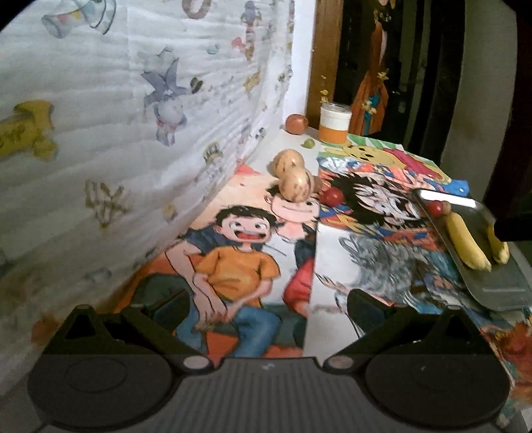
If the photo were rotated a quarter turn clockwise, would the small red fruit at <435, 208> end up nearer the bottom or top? bottom
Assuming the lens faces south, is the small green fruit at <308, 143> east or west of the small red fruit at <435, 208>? east
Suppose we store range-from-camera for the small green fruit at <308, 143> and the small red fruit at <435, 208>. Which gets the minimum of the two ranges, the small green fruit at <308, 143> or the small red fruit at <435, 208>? the small red fruit
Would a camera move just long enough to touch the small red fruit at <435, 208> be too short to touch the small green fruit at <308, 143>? yes
